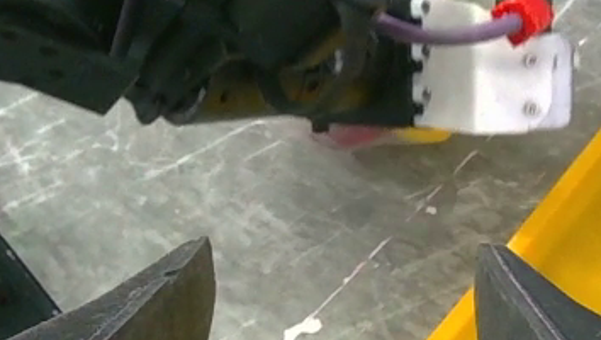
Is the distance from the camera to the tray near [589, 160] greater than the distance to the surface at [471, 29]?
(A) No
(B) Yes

(B)

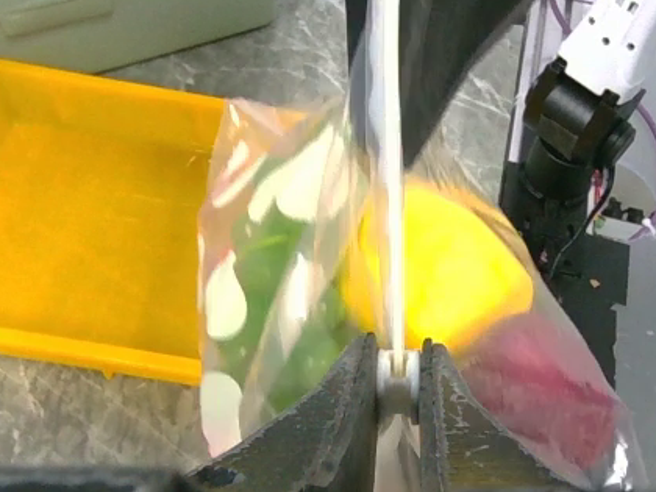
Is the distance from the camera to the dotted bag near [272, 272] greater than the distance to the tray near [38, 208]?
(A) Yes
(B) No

(B)

